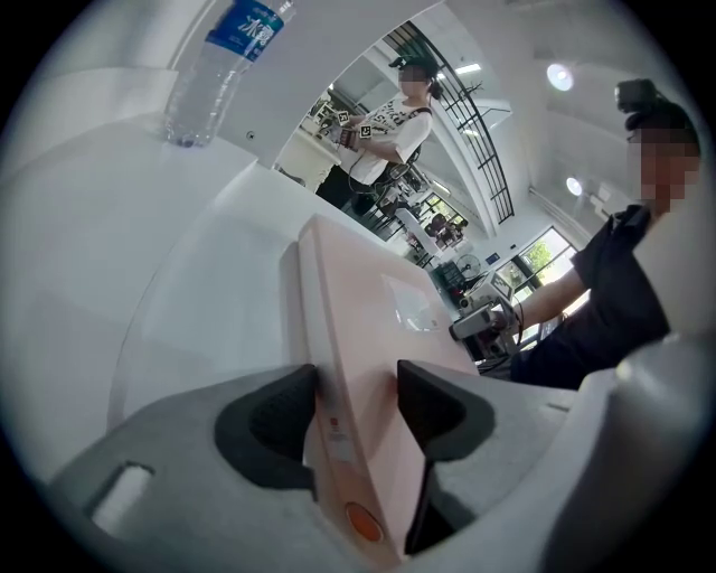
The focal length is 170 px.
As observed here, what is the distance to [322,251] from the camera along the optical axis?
120mm

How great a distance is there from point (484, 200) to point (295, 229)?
599.5 cm

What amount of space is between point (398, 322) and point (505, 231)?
21.822 feet

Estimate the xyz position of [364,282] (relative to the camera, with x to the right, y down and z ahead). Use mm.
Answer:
(5, 0, 127)

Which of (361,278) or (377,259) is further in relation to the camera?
(377,259)

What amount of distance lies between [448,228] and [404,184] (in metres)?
1.624

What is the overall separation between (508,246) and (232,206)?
20.584 ft

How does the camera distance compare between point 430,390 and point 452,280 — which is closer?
point 430,390

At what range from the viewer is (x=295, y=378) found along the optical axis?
0.221 feet

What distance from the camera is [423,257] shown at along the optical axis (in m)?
3.280

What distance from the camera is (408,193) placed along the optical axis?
385.3cm

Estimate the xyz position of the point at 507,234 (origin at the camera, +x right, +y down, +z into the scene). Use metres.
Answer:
(4.841, -1.553, 4.284)

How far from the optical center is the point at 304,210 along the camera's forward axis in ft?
0.796

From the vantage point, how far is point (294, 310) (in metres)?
0.135

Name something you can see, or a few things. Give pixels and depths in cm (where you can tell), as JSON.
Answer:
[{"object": "clear water bottle", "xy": [225, 68]}, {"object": "pale pink folder", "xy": [375, 319], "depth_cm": 11.6}, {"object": "white bench", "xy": [147, 292]}]

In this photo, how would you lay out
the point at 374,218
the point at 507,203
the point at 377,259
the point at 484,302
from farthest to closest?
1. the point at 507,203
2. the point at 374,218
3. the point at 484,302
4. the point at 377,259

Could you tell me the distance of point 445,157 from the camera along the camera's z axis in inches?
133.43

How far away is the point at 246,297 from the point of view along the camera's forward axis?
0.111 m
